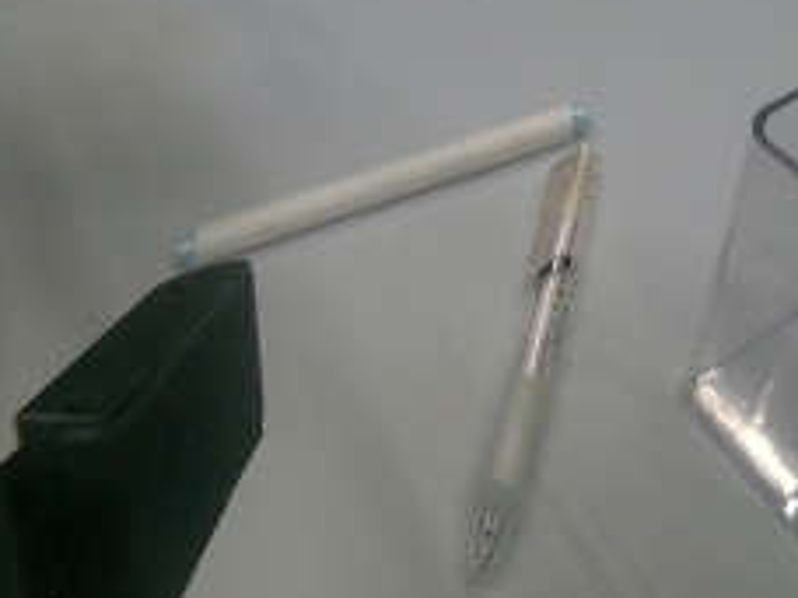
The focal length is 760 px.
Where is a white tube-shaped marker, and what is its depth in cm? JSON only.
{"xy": [264, 225], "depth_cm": 25.3}
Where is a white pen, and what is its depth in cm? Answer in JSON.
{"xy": [572, 176], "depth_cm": 26.1}
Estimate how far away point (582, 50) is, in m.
0.304
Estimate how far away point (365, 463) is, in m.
0.209
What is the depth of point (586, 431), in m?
0.209
